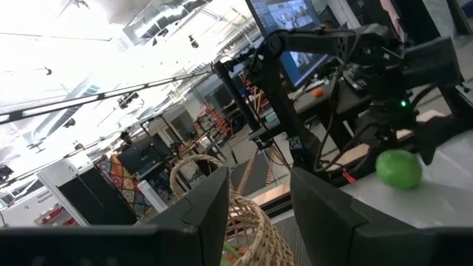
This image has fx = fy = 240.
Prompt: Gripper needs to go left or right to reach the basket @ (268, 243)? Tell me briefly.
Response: The basket @ (268, 243) lies to the gripper's right.

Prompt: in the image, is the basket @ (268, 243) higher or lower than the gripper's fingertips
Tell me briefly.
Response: In the image, the basket @ (268, 243) appears lower than the gripper's fingertips.

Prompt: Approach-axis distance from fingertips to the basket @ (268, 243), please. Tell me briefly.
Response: Along the gripper's pointing direction, the basket @ (268, 243) lies ahead of the fingertips by 16.0 centimetres.

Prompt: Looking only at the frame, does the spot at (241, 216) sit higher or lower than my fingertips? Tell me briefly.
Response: In the frame, the spot at (241, 216) appears lower than the fingertips.

